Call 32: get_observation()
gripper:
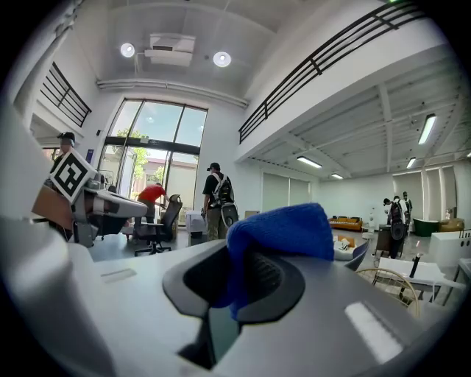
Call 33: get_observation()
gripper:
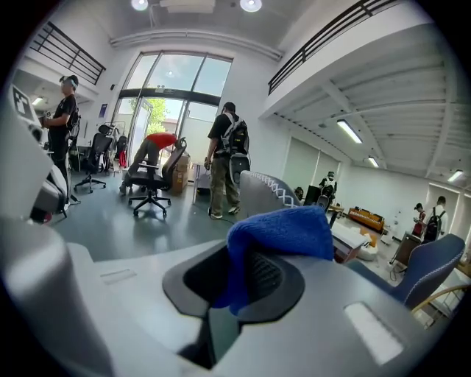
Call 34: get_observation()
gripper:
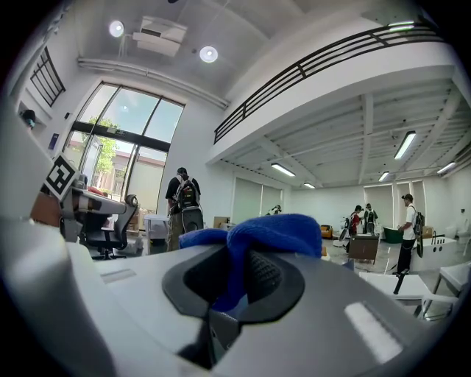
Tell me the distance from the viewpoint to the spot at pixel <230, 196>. Approximately 12.8 feet
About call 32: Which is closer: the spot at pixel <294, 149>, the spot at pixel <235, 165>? The spot at pixel <294, 149>
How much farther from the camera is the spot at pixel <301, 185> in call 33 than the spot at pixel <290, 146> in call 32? 3.5 feet
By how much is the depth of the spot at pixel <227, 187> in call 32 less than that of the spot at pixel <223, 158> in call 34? 5.4 feet
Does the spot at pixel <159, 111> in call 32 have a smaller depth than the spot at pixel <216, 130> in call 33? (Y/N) N
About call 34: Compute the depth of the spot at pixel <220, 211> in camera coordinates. Approximately 11.9 feet
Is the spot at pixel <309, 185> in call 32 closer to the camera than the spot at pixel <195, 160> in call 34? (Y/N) N
